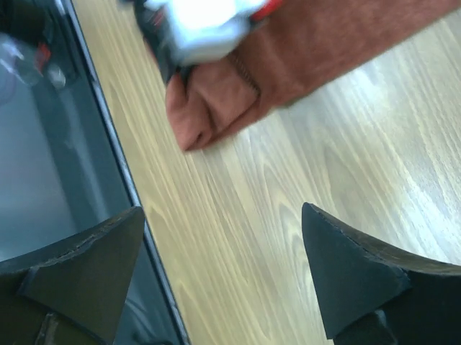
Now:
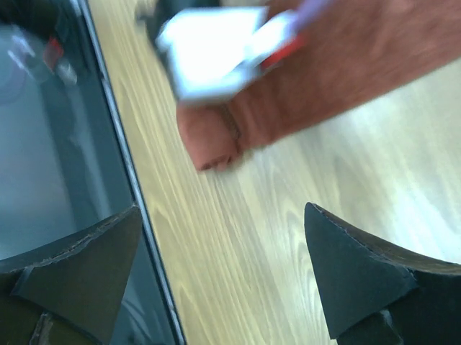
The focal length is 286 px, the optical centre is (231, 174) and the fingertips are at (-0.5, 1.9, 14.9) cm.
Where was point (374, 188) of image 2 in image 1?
[364, 178]
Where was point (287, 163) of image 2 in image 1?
[276, 154]
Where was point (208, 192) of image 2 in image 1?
[201, 189]
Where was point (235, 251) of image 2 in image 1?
[230, 246]
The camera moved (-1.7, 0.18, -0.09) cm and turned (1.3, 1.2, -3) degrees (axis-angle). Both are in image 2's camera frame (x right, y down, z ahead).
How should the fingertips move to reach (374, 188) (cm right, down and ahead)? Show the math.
Same point in image 1: (364, 178)
Lens distortion: small
Without the rotation = (364, 178) rotated by (-1.3, -1.2, 3) degrees = (356, 191)
Parallax in x = 356 - 374 = -18 px
Pixels from centre = 356 - 231 = 125 px
Depth = (focal length * move right - pixels from centre * move ahead) / parallax = (286 * (-1.7) - 125 * (-0.09)) / (-18) = (-486.2 - (-11.25)) / (-18) = -474.95 / (-18) = 26.4 cm
Right of the camera = (x - centre x) * depth / focal length = (374 - 231) * 26.4 / 286 = 13.2 cm
Down from the camera = (y - centre y) * depth / focal length = (188 - 174) * 26.4 / 286 = 1.3 cm
Offset = (right, down, depth) - fingertips = (13.2, 1.3, 26.4) - (-0.5, 1.9, 14.9) = (13.7, -0.6, 11.5) cm
Between the fingers? no
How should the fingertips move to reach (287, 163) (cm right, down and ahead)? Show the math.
Same point in image 1: (276, 154)
Lens distortion: small
Without the rotation = (276, 154) rotated by (-1.3, -1.2, 3) degrees = (271, 163)
Parallax in x = 271 - 287 = -16 px
Pixels from centre = 271 - 231 = 40 px
Depth = (focal length * move right - pixels from centre * move ahead) / parallax = (286 * (-1.7) - 40 * (-0.09)) / (-16) = (-486.2 - (-3.6)) / (-16) = -482.6 / (-16) = 30.2 cm
Right of the camera = (x - centre x) * depth / focal length = (287 - 231) * 30.2 / 286 = 5.9 cm
Down from the camera = (y - centre y) * depth / focal length = (163 - 174) * 30.2 / 286 = -1.2 cm
Offset = (right, down, depth) - fingertips = (5.9, -1.2, 30.2) - (-0.5, 1.9, 14.9) = (6.4, -3.1, 15.3) cm
Between the fingers? no
